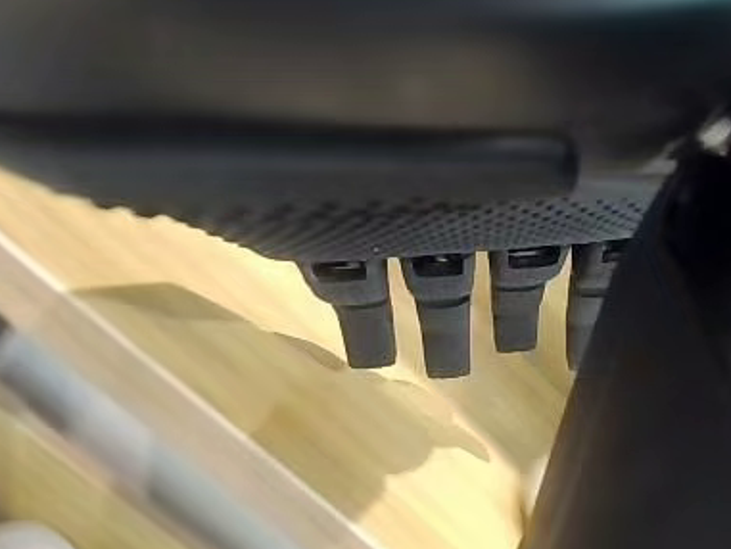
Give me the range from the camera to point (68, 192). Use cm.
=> 7.3 cm
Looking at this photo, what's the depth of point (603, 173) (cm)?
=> 6.3 cm
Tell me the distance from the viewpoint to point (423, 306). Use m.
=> 0.141 m
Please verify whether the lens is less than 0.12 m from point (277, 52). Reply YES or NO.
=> YES
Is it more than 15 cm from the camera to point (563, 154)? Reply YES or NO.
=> NO
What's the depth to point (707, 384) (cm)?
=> 4.7 cm
